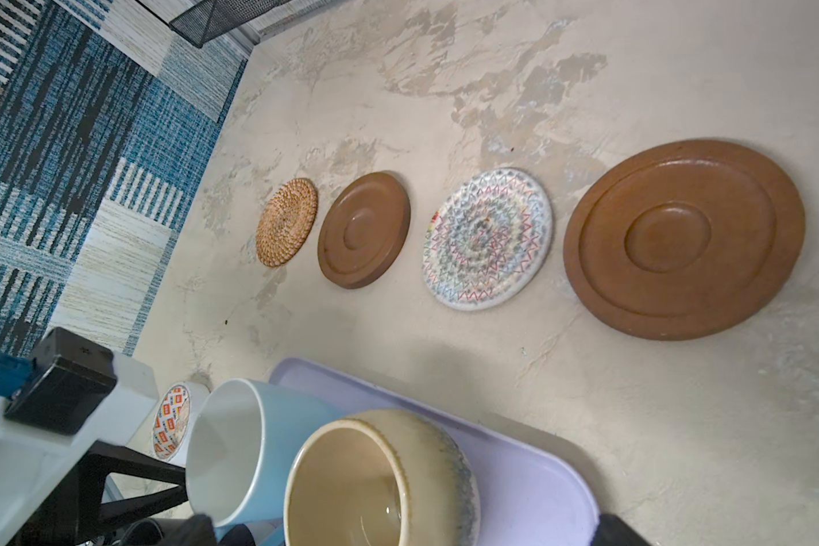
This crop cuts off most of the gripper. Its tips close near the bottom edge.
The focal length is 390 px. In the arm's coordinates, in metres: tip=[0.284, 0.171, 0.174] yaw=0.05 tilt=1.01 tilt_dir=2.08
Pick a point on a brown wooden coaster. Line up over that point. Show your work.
Brown wooden coaster: pixel (683, 240)
Going straight down, the gripper lands at: (571, 520)
Offset right in the image ≈ 0.082 m
Offset up in the image ≈ 0.135 m
Image right, in the arm's axes = (cos(yaw), sin(yaw)) = (cos(0.05), sin(0.05)) = (0.999, 0.050)
Image up, in the arm's axes = (-sin(yaw), cos(yaw)) = (-0.050, 0.999)
Move = offset right × image right + offset up × image up = 0.082 × (0.999, 0.050) + 0.135 × (-0.050, 0.999) = (0.075, 0.139) m
Target = tip + move = (0.284, 0.171) + (0.075, 0.139) = (0.359, 0.310) m
Distance to move = √(0.075² + 0.139²) = 0.158 m
Lined up already (within 0.02 m)? 0.158 ≥ 0.02, so no
